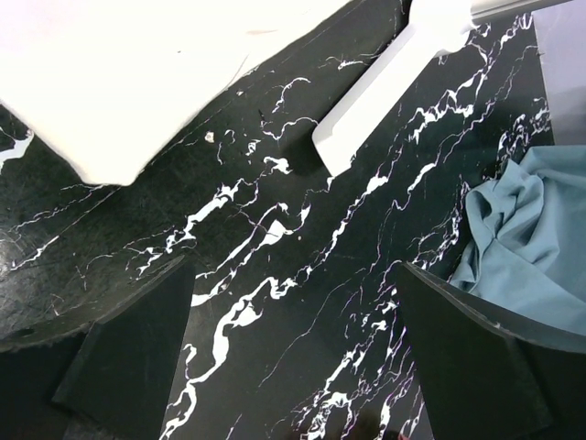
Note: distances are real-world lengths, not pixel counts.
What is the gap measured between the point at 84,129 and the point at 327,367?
0.25 metres

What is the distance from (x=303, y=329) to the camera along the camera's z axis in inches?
11.29

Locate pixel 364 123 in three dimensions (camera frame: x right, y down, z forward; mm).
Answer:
(51, -75, 266)

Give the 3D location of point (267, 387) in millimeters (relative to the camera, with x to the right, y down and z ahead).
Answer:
(-22, 125, 273)

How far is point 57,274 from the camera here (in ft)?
0.60

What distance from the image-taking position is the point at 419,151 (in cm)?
34.5

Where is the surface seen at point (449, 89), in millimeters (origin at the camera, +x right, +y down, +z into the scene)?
(154, -136, 361)

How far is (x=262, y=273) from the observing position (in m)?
0.26

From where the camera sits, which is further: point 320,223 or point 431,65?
point 431,65

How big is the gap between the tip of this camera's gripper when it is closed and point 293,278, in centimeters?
12.7

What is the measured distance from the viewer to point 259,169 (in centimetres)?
24.4

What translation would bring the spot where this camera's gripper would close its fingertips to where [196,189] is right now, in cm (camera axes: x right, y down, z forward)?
(-6.0, -4.1, 7.1)

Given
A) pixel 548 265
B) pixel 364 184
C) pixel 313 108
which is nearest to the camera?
pixel 313 108

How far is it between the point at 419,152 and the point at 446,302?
27.4 centimetres

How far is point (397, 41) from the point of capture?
0.962 feet

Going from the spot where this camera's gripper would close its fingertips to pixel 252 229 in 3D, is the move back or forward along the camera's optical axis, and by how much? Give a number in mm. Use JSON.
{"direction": "forward", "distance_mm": 98}

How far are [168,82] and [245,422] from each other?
0.24m

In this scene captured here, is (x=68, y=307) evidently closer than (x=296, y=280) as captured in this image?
Yes

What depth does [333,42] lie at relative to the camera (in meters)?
0.27

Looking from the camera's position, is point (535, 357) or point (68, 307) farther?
point (68, 307)

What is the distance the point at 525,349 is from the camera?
6.6cm

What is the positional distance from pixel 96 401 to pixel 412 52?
308 millimetres

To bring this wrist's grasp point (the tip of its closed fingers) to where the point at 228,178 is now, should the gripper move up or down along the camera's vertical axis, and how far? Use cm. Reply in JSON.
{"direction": "up", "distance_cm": 4.9}

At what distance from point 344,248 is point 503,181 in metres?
0.25

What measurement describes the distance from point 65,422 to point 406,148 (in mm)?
322

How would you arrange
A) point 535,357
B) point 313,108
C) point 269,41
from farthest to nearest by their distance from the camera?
1. point 313,108
2. point 269,41
3. point 535,357

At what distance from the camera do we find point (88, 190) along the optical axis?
186 millimetres
